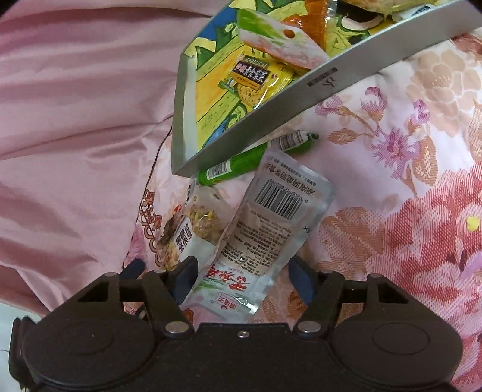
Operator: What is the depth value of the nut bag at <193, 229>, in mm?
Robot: 199 millimetres
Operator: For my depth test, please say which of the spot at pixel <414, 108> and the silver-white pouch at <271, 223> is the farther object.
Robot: The silver-white pouch at <271, 223>
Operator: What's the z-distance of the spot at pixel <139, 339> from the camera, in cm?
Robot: 4.7 centimetres
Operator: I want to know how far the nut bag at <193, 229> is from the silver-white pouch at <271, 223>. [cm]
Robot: 7.3 centimetres
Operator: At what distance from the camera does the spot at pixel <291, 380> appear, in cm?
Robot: 3.8 centimetres
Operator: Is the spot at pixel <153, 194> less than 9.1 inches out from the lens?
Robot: Nope
